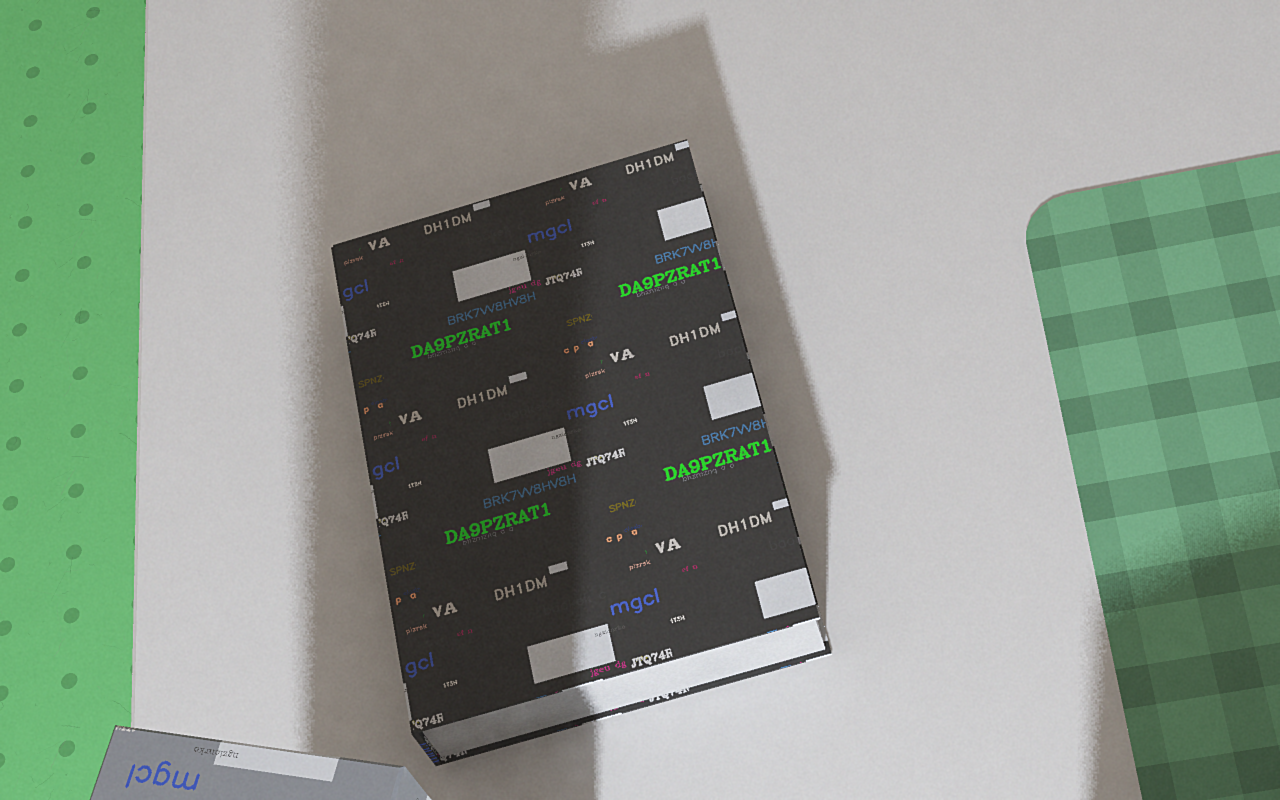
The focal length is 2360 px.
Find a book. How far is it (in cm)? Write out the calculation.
Pixel: (569, 458)
Edge pixels: (374, 504), (760, 397)
Size in the image = √((760 - 374)² + (504 - 397)²) = 401 px
True size ≈ 12.8 cm
Depth = focal length × true size / size in the image = 2360 × 12.8 / 401 = 75.3 cm
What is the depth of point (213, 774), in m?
0.53
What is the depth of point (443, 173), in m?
0.85
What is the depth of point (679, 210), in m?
0.79
